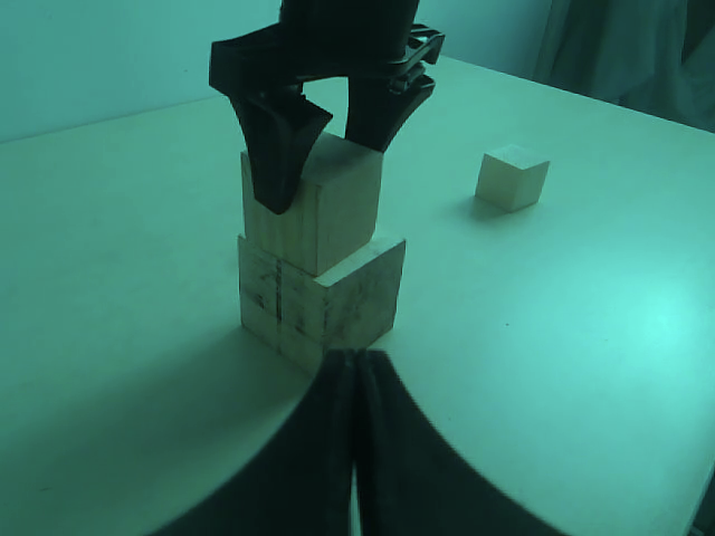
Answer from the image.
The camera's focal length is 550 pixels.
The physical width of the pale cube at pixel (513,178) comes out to 0.069 m.
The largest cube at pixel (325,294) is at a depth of 0.321 m.
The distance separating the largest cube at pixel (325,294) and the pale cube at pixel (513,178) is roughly 0.303 m.
